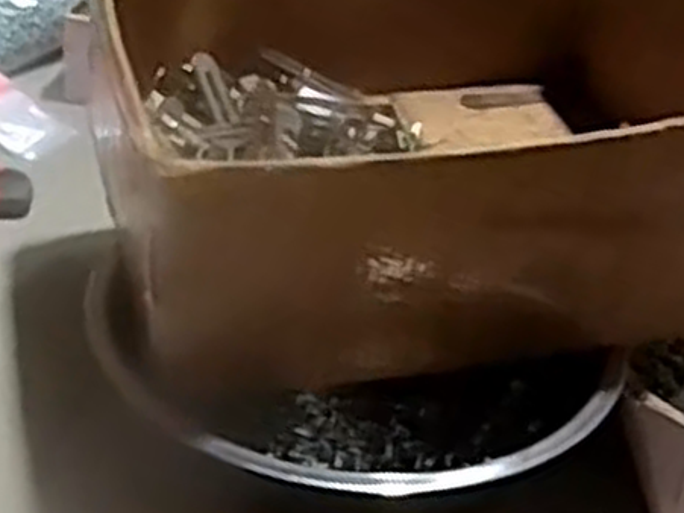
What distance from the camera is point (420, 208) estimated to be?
470mm

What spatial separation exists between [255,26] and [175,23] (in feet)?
0.17

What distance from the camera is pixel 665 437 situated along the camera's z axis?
1.727ft

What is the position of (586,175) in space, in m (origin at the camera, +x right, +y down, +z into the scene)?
(0.097, -0.033, 0.472)

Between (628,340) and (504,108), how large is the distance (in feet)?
0.68

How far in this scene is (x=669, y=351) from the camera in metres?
0.63

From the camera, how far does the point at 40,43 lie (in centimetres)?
88.6

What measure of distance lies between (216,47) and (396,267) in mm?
245

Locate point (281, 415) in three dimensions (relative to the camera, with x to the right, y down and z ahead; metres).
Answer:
(-0.029, 0.075, 0.561)

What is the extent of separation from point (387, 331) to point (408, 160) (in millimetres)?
90

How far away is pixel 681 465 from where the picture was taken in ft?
1.70

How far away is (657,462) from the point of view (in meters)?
0.53

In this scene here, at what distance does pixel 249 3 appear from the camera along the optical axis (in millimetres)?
667

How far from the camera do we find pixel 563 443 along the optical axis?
0.50 metres

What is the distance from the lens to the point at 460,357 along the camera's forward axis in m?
0.54

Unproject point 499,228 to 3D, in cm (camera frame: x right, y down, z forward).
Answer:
(6.4, -1.2, 48.2)
